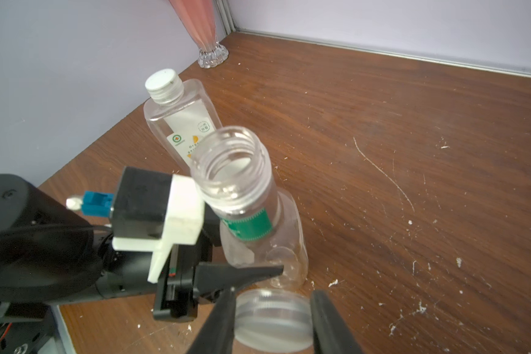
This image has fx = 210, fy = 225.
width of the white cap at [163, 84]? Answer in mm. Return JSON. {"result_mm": 39}
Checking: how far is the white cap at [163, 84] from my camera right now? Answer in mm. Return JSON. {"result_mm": 237}
